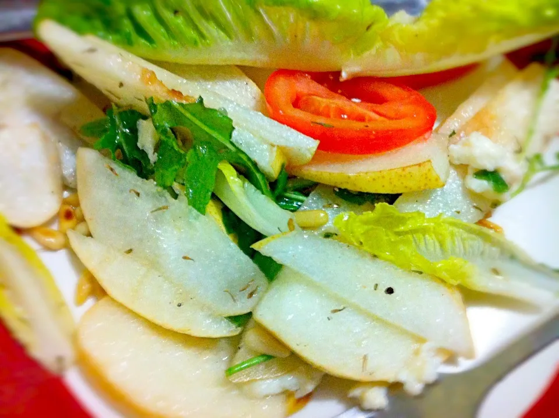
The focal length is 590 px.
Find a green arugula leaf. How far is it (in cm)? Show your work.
Pixel: (200, 151)
Endpoints: (149, 99), (269, 196)
Apparent span = sqrt((269 - 149)^2 + (196 - 99)^2) = 154 px
Physical span ≈ 4.6 cm
Depth = focal length * physical span / apparent span = 590 * 4.6 / 154 = 17.6 cm
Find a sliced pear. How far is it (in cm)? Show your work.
Pixel: (165, 88)
Endpoints: (37, 30), (314, 151)
Apparent span = sqrt((314 - 37)^2 + (151 - 30)^2) = 302 px
Physical span ≈ 9.0 cm
Depth = focal length * physical span / apparent span = 590 * 9.0 / 302 = 17.6 cm
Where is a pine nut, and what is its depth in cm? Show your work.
Pixel: (48, 238)
Endpoints: (27, 230), (66, 244)
Apparent span = sqrt((66 - 27)^2 + (244 - 230)^2) = 41 px
Physical span ≈ 1.2 cm
Depth = focal length * physical span / apparent span = 590 * 1.2 / 41 = 17.3 cm
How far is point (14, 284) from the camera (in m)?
0.16
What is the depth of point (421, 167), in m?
0.18
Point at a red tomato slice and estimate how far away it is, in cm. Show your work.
Pixel: (348, 111)
Endpoints: (264, 94), (432, 126)
Apparent span = sqrt((432 - 264)^2 + (126 - 94)^2) = 171 px
Physical span ≈ 5.4 cm
Depth = focal length * physical span / apparent span = 590 * 5.4 / 171 = 18.6 cm
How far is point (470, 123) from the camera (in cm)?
19.1
